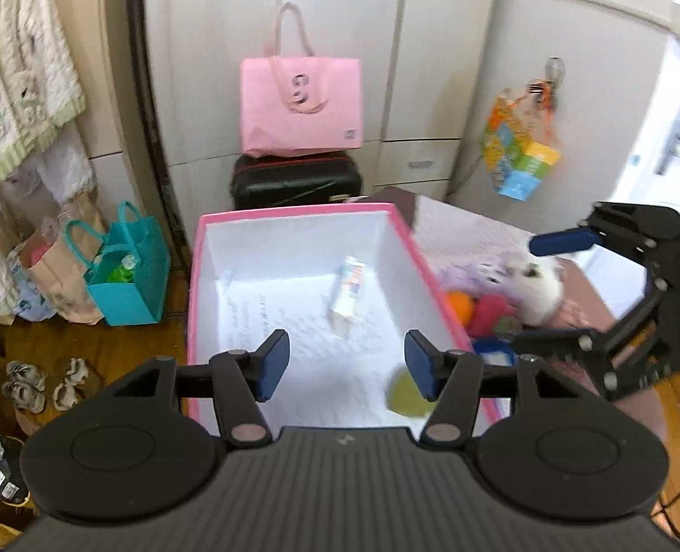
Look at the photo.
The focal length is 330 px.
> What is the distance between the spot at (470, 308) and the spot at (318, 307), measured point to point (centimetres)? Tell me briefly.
Best guess: 17.9 cm.
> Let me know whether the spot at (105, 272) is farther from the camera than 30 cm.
Yes.
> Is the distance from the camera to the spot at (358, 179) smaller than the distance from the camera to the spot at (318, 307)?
No.
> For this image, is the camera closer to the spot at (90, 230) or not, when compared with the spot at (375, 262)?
No.
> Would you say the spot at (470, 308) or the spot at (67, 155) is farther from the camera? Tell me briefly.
The spot at (67, 155) is further.
